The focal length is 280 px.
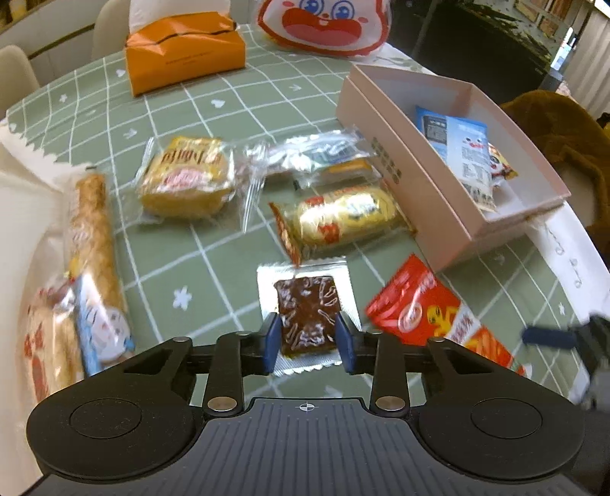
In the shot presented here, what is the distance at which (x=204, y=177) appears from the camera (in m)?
0.179

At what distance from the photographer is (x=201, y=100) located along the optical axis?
273mm

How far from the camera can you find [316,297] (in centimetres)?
16.1

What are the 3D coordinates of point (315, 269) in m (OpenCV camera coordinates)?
(0.007, 0.012, 0.192)

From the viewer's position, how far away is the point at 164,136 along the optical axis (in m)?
0.239

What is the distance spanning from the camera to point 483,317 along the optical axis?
0.192m

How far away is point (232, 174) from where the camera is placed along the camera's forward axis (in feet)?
0.602

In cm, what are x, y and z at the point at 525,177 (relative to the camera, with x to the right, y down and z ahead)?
(26.3, -8.9, 25.7)

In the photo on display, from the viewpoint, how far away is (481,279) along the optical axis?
21.0cm

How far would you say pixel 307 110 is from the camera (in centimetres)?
28.7

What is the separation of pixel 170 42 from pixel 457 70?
82.91 inches

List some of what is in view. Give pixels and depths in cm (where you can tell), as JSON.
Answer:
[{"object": "dark brown slab", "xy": [307, 305], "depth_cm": 15.8}, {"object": "red spicy-stick packet", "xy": [416, 305], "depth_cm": 18.1}, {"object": "white bag", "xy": [19, 237]}, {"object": "long wafer-roll packet", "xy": [93, 244], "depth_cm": 14.4}, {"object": "orange tissue pack", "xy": [183, 50], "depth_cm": 25.3}, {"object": "blue packet", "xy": [458, 153], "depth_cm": 24.5}]

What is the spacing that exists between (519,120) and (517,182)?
0.452m

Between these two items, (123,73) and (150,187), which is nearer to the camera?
(150,187)

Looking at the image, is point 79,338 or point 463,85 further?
point 463,85

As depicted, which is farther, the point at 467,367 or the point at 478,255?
the point at 478,255

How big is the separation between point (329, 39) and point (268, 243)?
361mm

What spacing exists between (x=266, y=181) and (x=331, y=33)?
31.2cm
